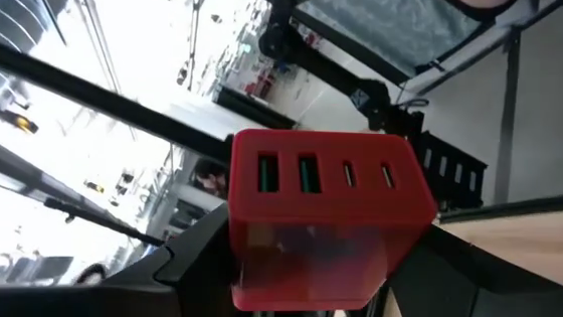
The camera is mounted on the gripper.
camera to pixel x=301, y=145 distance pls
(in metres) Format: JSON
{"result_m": 0.084}
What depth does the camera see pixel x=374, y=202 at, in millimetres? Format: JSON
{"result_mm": 74}
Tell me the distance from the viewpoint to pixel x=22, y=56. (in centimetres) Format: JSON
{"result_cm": 60.3}
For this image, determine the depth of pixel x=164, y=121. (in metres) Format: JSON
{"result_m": 0.606}
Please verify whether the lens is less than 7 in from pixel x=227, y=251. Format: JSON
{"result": true}
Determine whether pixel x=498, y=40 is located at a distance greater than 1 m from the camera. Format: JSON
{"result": true}
